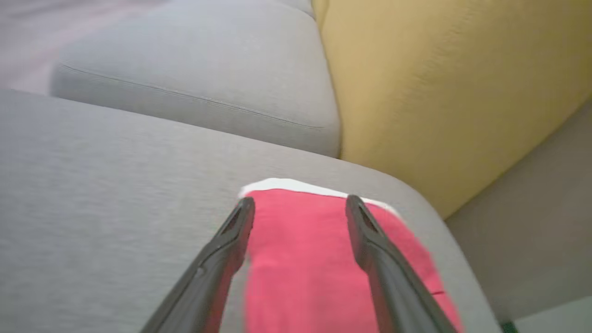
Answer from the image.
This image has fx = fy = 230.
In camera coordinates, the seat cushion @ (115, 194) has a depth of 0.19 m.
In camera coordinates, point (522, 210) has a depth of 0.42 m.
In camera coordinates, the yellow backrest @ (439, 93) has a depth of 0.34 m.
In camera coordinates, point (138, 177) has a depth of 0.21 m.
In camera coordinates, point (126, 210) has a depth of 0.18 m.
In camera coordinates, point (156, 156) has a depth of 0.23 m.
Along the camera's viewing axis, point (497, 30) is 0.28 m out.
